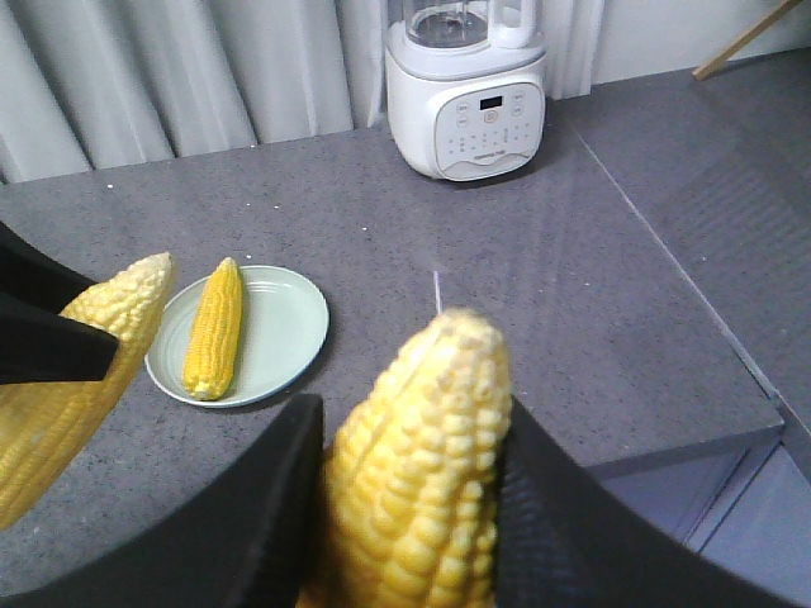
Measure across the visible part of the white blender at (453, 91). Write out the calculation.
Real size ≈ 21.3 cm
Edge pixels: (387, 91), (545, 91)
Size in pixels = 545 - 387 = 158 px
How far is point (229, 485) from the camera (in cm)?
8.3
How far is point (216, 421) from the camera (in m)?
0.626
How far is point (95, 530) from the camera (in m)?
0.556
